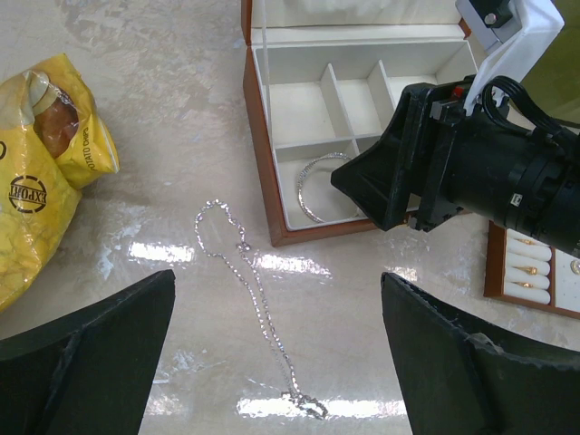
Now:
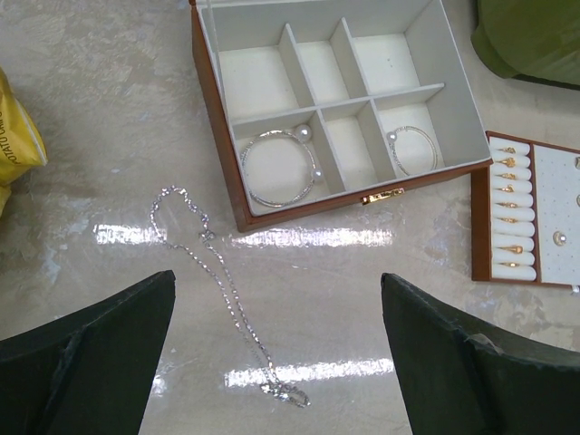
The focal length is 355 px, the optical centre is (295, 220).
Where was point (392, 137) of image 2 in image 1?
hidden
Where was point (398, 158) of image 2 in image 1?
hidden
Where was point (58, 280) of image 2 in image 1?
[110, 276]
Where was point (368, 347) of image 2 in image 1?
[387, 367]
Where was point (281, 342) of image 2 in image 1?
[304, 353]
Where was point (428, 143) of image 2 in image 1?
hidden
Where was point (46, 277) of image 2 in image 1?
[100, 273]
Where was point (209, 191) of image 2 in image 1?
[248, 207]
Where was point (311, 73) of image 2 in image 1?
[347, 107]
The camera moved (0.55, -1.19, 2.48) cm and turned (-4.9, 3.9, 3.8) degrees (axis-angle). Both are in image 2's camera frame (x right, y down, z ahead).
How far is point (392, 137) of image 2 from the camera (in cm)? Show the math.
In image 1: hidden, so can't triangulate
Estimated depth ≈ 35.0 cm
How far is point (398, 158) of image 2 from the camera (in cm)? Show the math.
In image 1: hidden, so can't triangulate
Estimated depth ≈ 35.4 cm
